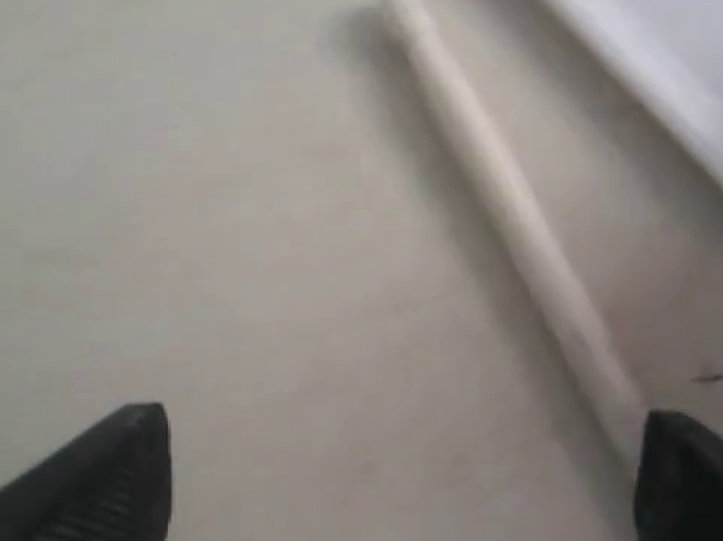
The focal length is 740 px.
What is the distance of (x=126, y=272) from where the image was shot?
0.780 ft

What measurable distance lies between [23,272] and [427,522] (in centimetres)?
14.7

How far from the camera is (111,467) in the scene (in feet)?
0.324

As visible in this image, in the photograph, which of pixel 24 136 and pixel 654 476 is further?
pixel 24 136

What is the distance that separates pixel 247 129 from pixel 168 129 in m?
0.025

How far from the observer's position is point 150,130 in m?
0.238

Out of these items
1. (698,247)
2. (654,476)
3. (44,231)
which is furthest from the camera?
(44,231)

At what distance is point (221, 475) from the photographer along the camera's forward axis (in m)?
0.233

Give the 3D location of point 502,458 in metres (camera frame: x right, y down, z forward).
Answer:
(0.043, 0.057, 0.224)

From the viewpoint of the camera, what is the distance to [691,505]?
0.326 feet

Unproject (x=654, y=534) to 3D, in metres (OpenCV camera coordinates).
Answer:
(0.044, 0.040, 0.112)

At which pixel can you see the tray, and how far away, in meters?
(713, 56), 0.221 meters

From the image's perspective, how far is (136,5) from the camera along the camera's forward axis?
24.0 cm

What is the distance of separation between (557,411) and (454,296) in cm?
4.6

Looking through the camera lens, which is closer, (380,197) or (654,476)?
(654,476)

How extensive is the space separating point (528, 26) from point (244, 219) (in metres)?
0.107

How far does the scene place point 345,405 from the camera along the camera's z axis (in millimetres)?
229

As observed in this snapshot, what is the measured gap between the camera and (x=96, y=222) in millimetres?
239
